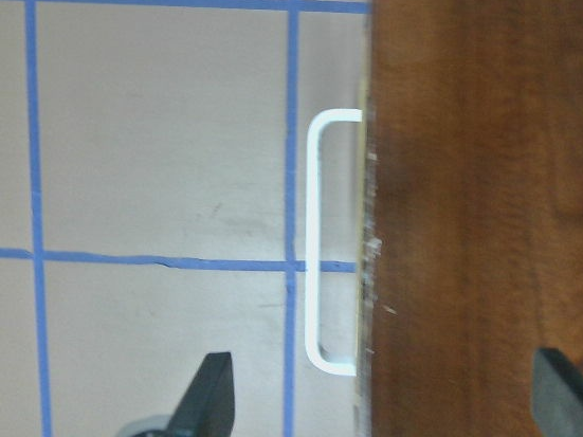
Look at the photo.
**Question:** Measure how far the white bent handle seen at (328, 116) is from the gripper's fingertips. Answer in cm. Round it. Digits only.
**Answer:** 32

